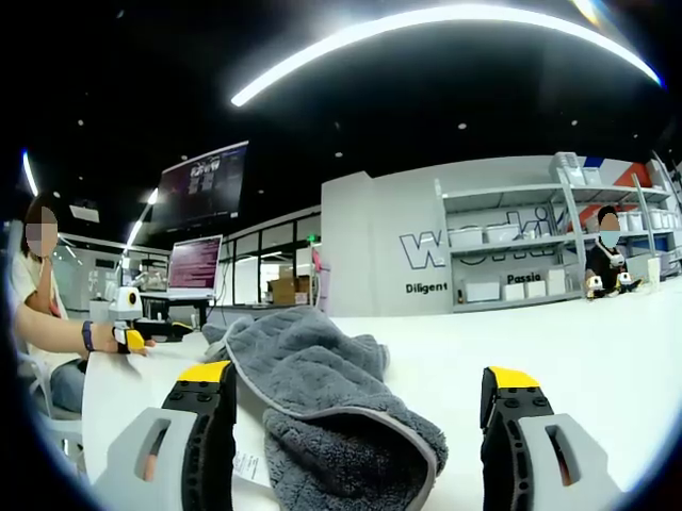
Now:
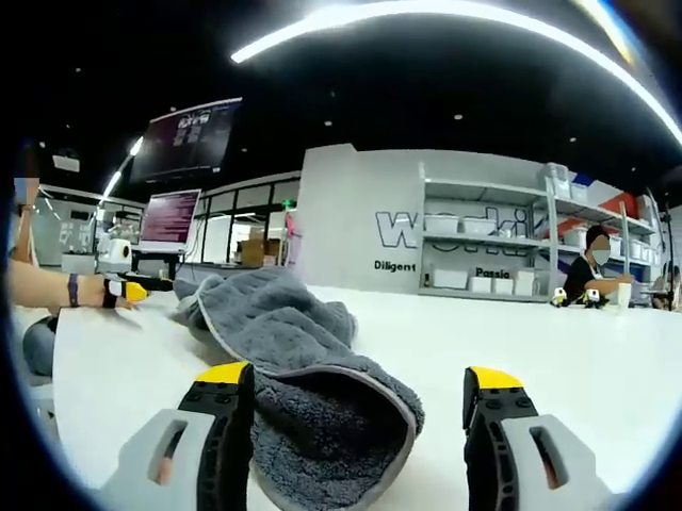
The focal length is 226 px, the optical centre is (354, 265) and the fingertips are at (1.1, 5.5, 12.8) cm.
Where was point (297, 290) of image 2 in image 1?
[323, 329]
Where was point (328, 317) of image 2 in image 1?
[357, 352]
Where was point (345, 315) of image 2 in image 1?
[375, 348]
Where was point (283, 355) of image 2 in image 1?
[312, 394]
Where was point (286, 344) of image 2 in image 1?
[313, 384]
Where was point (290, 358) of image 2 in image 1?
[318, 397]
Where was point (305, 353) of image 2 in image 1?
[332, 392]
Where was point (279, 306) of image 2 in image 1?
[307, 345]
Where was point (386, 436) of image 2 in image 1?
[407, 474]
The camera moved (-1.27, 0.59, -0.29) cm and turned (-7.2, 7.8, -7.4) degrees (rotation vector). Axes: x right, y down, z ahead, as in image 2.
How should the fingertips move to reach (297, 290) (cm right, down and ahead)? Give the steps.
Match in image 1: (323, 329)
Lens distortion: small
Without the rotation = (323, 329) rotated by (7.2, -7.8, 7.4) degrees = (286, 294)
Parallax in x = 286 - 297 = -11 px
Pixels from centre = 286 - 354 = -68 px
Depth = (focal length * move right - pixels from centre * move ahead) / parallax = (226 * (-1.27) - (-68) * (-0.29)) / (-11) = (-287.02 - 19.72) / (-11) = -306.74 / (-11) = 27.9 cm
Right of the camera ≈ -7.2 cm
Down from the camera ≈ 3.1 cm
Offset = (right, down, depth) - fingertips = (-7.2, 3.1, 27.9) - (1.1, 5.5, 12.8) = (-8.3, -2.4, 15.1) cm
Between the fingers? no
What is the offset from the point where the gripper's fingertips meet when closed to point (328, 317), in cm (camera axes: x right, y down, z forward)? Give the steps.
Match in image 1: (357, 352)
Lens distortion: small
Without the rotation = (357, 352) rotated by (7.2, -7.8, 7.4) degrees = (317, 319)
Parallax in x = 317 - 328 = -11 px
Pixels from centre = 317 - 354 = -37 px
Depth = (focal length * move right - pixels from centre * move ahead) / parallax = (226 * (-1.27) - (-37) * (-0.29)) / (-11) = (-287.02 - 10.73) / (-11) = -297.75 / (-11) = 27.1 cm
Right of the camera ≈ -3.2 cm
Down from the camera ≈ 6.4 cm
Offset = (right, down, depth) - fingertips = (-3.2, 6.4, 27.1) - (1.1, 5.5, 12.8) = (-4.3, 0.9, 14.3) cm
Between the fingers? no
